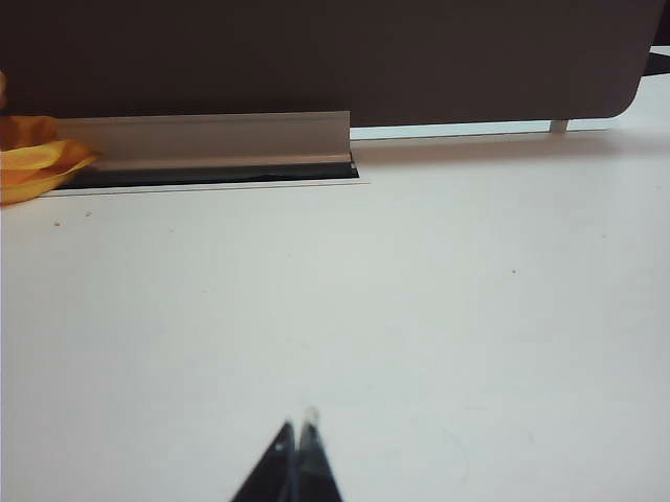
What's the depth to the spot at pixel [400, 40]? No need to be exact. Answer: roughly 24 inches
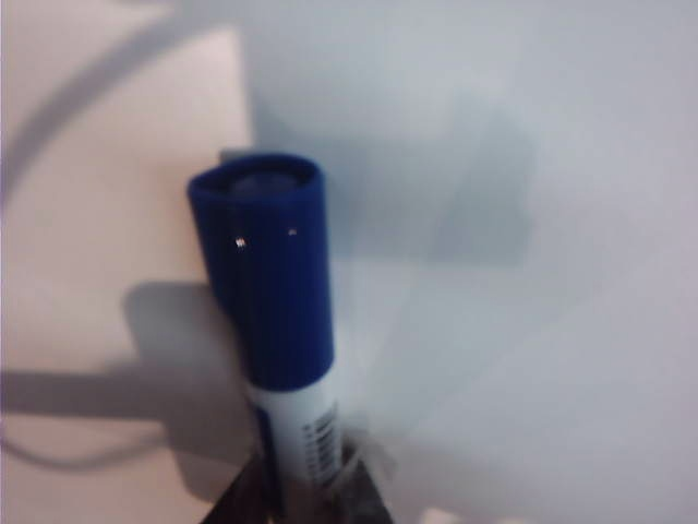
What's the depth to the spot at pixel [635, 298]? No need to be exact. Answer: roughly 3 inches
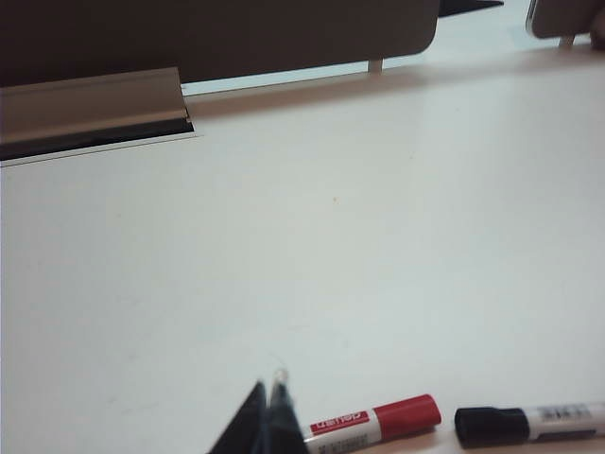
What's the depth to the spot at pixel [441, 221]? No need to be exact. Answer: roughly 14 inches
